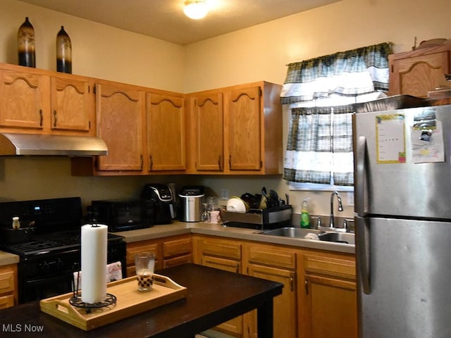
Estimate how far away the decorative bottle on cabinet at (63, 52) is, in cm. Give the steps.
Endpoints: (63, 25), (63, 72)
Physical size ≈ 37.0 cm
Apparent size = 72 - 25 = 47 px
Focal length ≈ 410 px
Depth = focal length · physical size / apparent size = 410 · 37.0 / 47 = 322.8 cm
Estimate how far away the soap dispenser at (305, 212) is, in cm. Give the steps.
Endpoints: (305, 199), (305, 228)
Physical size ≈ 23.9 cm
Apparent size = 228 - 199 = 29 px
Depth = focal length · physical size / apparent size = 410 · 23.9 / 29 = 337.9 cm
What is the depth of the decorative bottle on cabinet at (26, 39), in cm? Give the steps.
Endpoints: (26, 16), (28, 67)
Physical size ≈ 37.1 cm
Apparent size = √((28 - 26)² + (67 - 16)²) = 51 px
Depth = focal length · physical size / apparent size = 410 · 37.1 / 51 = 298.3 cm
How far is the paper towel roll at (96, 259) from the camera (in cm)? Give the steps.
Endpoints: (94, 224), (94, 303)
Physical size ≈ 27.0 cm
Apparent size = 303 - 224 = 79 px
Depth = focal length · physical size / apparent size = 410 · 27.0 / 79 = 140.1 cm
